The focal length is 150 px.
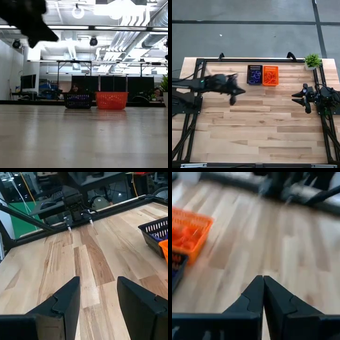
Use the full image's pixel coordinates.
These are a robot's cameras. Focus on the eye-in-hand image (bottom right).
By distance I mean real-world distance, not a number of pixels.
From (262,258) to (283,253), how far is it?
0.065 meters

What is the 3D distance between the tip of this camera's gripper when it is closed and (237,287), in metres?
0.213

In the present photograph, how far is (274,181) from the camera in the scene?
0.554m

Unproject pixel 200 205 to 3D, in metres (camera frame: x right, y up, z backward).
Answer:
(-0.176, 0.158, -0.471)

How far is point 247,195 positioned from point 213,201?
135 millimetres

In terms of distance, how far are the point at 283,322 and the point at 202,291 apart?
26.0 centimetres

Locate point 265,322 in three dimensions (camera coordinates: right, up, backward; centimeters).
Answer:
(1.8, -12.4, -28.0)

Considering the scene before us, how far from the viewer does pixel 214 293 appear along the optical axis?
0.966 feet

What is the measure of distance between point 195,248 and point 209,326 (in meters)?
0.283

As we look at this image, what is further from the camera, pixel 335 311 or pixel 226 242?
pixel 226 242

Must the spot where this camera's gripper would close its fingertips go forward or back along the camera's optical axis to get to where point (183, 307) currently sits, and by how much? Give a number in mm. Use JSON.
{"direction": "forward", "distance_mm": 154}

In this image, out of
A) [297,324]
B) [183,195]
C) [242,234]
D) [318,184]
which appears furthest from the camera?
[318,184]

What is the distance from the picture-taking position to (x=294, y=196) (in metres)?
0.594

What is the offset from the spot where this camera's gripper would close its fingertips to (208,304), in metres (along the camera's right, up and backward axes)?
(-0.096, -0.070, -0.168)

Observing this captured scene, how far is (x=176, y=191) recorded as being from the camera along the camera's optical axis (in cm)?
49.6

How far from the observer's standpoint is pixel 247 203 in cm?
53.8

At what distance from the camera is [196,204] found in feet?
1.556

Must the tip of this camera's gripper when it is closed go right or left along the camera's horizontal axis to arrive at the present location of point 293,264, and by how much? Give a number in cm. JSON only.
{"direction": "right", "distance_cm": 9.0}

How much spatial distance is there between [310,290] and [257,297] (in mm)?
309

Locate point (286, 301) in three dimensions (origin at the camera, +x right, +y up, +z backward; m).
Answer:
(0.014, -0.021, -0.069)

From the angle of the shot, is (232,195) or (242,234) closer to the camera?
(242,234)

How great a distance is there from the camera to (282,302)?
0.068m

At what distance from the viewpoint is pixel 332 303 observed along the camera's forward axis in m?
0.338

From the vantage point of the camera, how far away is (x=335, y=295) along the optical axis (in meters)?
0.355

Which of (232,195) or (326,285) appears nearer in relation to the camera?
(326,285)

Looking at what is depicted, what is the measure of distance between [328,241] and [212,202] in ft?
1.309

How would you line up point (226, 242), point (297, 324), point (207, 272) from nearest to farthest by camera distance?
point (297, 324), point (207, 272), point (226, 242)
